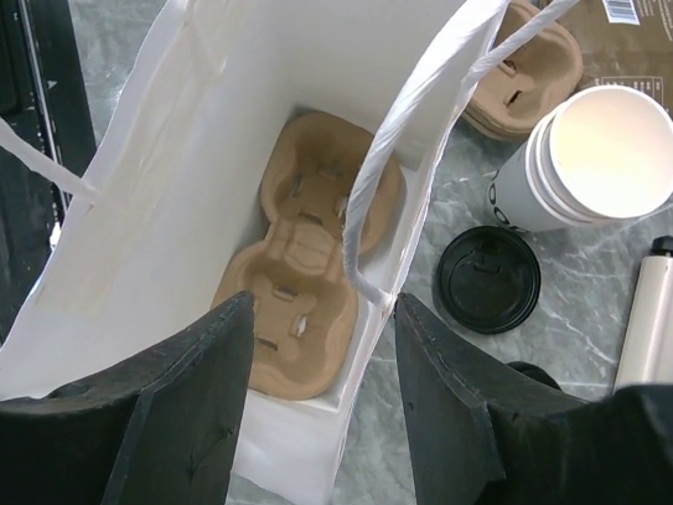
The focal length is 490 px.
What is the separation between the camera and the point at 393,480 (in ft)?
1.340

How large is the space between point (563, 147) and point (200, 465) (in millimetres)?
291

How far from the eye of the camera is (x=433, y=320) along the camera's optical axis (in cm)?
11.7

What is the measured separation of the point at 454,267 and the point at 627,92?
18.6 centimetres

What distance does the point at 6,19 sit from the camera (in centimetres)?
43.1

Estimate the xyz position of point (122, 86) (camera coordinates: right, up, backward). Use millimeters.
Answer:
(-191, 148, -431)

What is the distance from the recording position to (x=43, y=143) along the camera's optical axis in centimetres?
42.0

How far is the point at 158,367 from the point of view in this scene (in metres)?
0.089

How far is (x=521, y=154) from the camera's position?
35.3 centimetres

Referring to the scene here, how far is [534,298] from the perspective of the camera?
417 mm

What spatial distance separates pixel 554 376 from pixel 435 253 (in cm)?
15.1

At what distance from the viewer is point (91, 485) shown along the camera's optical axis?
0.059 metres

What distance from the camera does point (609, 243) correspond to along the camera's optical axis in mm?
447

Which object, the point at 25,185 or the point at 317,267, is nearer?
the point at 317,267

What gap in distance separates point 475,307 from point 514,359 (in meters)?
0.059

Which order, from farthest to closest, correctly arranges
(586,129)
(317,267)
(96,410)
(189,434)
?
(317,267), (586,129), (189,434), (96,410)

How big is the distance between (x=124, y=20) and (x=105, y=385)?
455 mm

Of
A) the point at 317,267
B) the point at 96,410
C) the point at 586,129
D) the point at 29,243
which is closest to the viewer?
the point at 96,410

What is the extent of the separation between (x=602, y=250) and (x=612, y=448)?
0.469m

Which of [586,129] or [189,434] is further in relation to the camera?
[586,129]

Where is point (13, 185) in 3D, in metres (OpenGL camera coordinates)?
(-0.274, 0.057, -0.411)

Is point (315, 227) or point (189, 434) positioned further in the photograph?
point (315, 227)

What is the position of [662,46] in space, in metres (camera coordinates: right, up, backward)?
(0.300, 0.189, -0.436)
